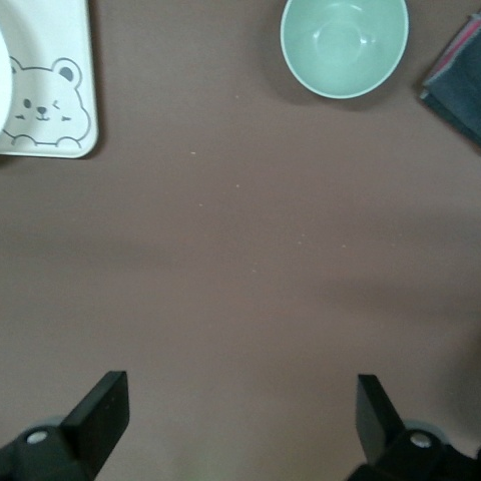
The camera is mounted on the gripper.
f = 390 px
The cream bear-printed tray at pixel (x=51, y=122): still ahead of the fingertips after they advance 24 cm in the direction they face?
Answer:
yes
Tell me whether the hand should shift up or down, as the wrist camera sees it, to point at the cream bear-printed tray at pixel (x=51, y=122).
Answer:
up
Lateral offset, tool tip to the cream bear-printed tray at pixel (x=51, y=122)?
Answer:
left: 25.2 cm
